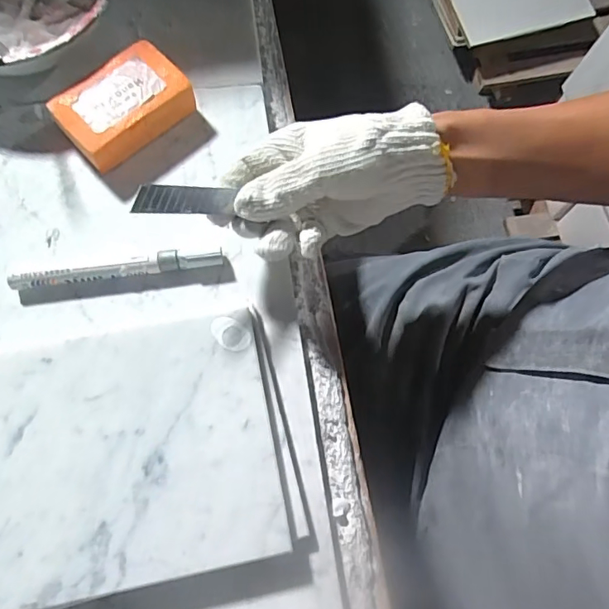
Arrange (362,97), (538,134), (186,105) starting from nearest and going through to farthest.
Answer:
1. (538,134)
2. (186,105)
3. (362,97)

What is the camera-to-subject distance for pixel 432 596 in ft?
1.384

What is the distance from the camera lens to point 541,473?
0.309m

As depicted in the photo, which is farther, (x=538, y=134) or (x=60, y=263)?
(x=60, y=263)

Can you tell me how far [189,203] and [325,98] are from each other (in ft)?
4.711

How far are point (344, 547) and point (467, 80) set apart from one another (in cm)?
144.3

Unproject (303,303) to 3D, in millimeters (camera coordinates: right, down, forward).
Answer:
(-1, -1, 376)

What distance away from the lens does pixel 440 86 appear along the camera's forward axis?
1462 mm

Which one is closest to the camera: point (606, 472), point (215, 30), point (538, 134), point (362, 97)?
point (606, 472)

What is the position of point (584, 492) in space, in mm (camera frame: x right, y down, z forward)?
(157, 105, 284)

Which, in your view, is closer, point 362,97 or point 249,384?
point 249,384

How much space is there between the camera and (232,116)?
0.407m

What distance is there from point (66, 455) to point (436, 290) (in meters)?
0.308

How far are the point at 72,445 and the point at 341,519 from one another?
0.174 m

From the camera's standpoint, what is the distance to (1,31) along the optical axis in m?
0.379

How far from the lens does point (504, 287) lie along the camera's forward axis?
43.0cm

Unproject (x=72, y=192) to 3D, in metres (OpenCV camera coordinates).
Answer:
(-0.174, -0.084, 0.379)

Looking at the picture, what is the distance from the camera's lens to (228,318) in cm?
33.1

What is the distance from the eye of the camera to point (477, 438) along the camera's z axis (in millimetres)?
376

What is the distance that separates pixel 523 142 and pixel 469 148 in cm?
3.5

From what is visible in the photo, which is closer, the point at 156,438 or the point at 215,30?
the point at 156,438

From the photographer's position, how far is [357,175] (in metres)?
0.297

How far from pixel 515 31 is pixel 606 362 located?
4.507ft
